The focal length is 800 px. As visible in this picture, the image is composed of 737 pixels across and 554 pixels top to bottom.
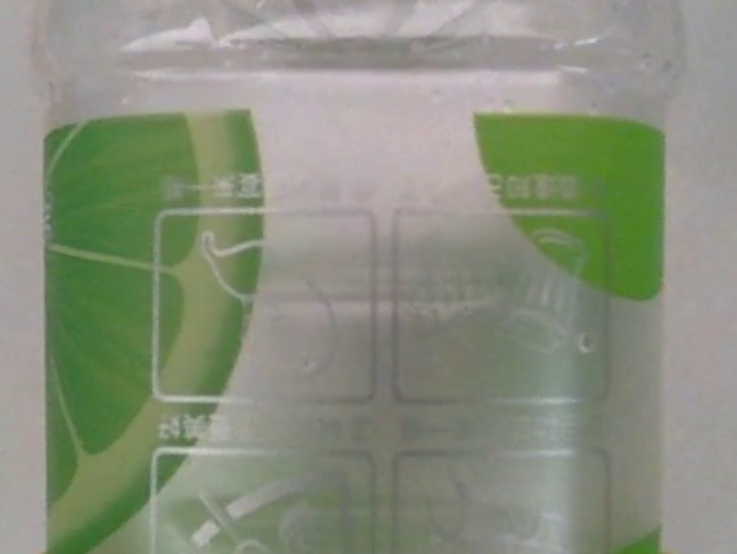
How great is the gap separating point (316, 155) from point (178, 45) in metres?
0.01

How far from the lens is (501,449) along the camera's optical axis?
62mm

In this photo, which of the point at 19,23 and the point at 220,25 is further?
the point at 19,23

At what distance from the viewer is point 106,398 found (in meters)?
0.06

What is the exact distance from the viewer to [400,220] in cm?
6.4

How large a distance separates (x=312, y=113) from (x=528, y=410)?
29 mm

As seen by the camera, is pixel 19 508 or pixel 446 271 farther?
pixel 19 508

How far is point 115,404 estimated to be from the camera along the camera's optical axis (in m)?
0.06

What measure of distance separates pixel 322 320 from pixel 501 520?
0.02 metres

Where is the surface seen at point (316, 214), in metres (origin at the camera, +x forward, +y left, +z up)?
(0.063, 0.004, 0.005)

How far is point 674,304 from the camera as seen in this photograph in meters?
0.20

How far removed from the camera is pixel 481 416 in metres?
0.06

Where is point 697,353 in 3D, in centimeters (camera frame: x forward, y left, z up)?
(19.7, -8.0, -1.9)

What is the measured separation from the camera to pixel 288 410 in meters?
0.06

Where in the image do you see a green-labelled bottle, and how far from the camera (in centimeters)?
(351, 306), 6.3 centimeters

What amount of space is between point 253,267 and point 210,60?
0.02 m

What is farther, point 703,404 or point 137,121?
point 703,404

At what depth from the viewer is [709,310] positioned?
0.652ft
